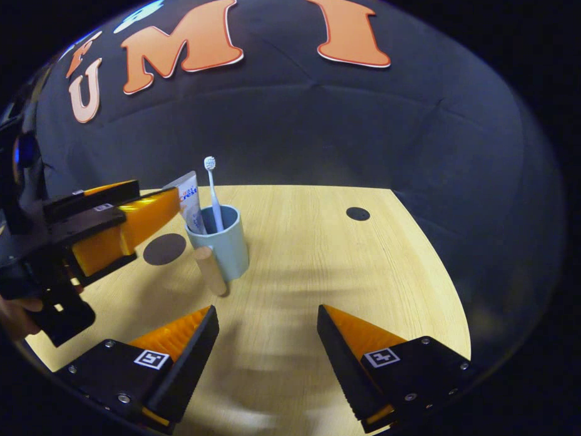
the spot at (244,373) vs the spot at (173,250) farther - the spot at (173,250)
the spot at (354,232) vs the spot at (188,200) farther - the spot at (354,232)
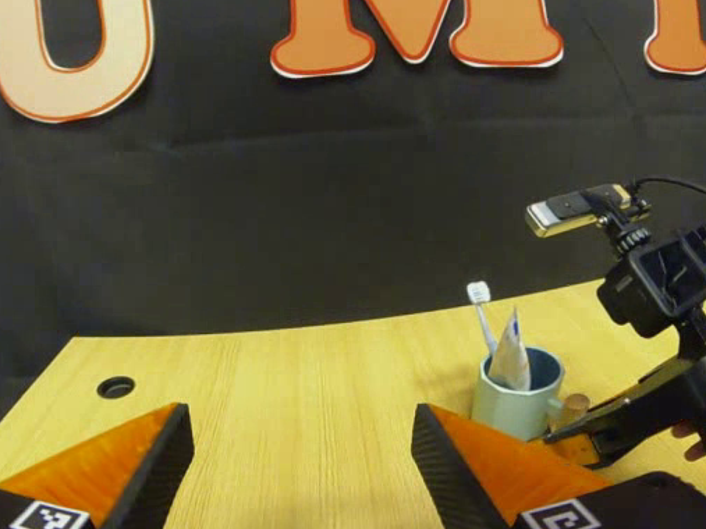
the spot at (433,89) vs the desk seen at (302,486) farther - the spot at (433,89)
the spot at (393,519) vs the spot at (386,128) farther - the spot at (386,128)
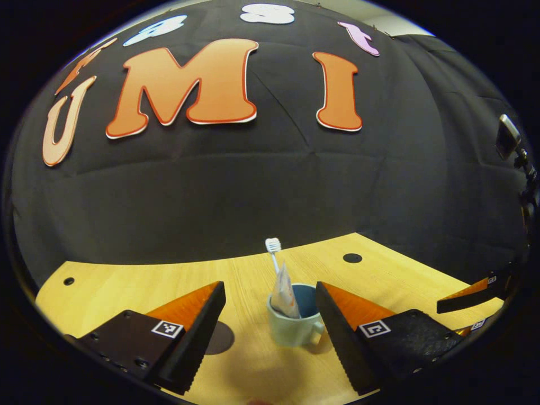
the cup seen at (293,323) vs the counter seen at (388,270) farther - the counter
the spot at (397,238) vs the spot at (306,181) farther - the spot at (397,238)
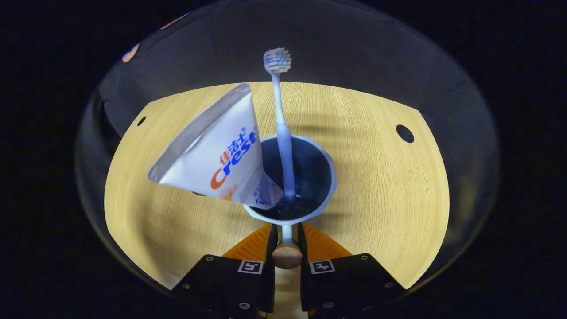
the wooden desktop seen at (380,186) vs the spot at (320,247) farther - the wooden desktop seen at (380,186)
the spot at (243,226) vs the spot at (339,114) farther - the spot at (339,114)
